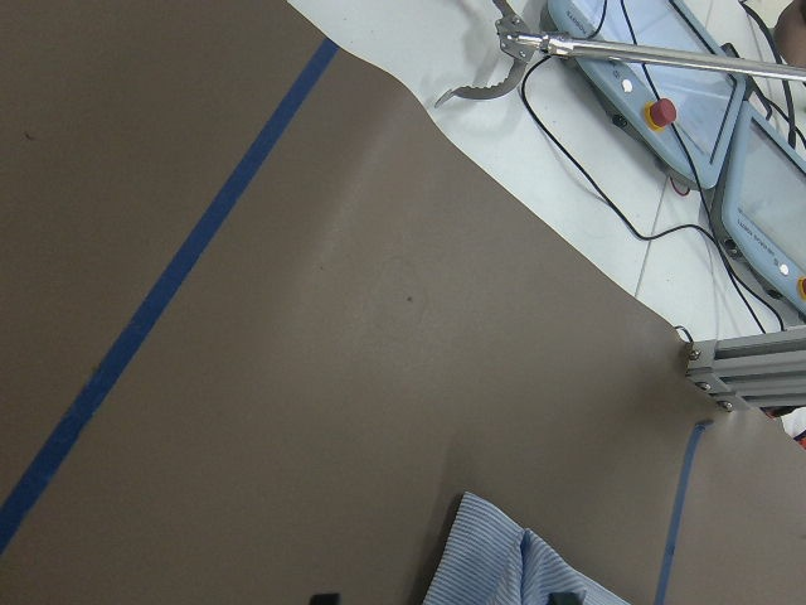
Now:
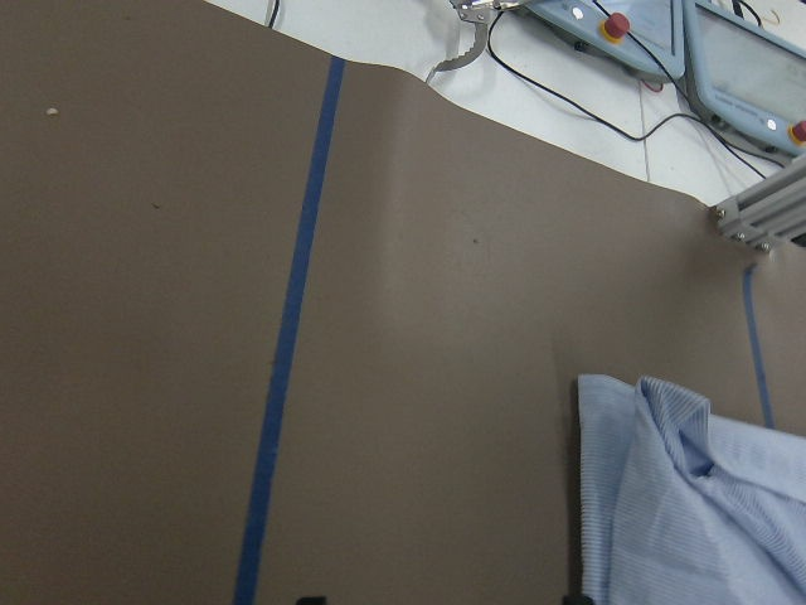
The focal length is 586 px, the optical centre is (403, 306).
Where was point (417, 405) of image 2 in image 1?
[258, 472]
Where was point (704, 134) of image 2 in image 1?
[713, 255]
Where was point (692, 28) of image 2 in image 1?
[739, 141]
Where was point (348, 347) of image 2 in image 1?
[200, 378]
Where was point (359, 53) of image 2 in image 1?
[377, 46]
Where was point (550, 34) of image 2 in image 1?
[593, 98]
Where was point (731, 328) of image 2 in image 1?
[659, 483]
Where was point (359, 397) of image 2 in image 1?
[189, 444]
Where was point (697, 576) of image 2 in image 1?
out of view
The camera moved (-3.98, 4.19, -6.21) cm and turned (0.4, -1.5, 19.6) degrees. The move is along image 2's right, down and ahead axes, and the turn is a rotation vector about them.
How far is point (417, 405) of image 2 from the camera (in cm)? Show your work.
Match in image 1: (258, 472)
Lens distortion: small
Without the rotation = (258, 472) rotated by (-0.4, 1.5, -19.6) degrees = (338, 512)
Disparity in y = 512 - 405 = 107 px
Pixels from centre = 512 - 306 = 206 px
Depth = (focal length · move down - pixels from centre · move ahead) / disparity = (586 · 4.19 - 206 · (-6.21)) / 107 = (2455.34 - (-1279.26)) / 107 = 3734.6 / 107 = 34.9 cm
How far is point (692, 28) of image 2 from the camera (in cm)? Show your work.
Match in image 1: (739, 141)
Lens distortion: small
Without the rotation = (739, 141) rotated by (-0.4, 1.5, -19.6) degrees = (683, 36)
Disparity in x = 683 - 692 = -9 px, too small to triangulate
Estimated depth ≈ 77.9 cm
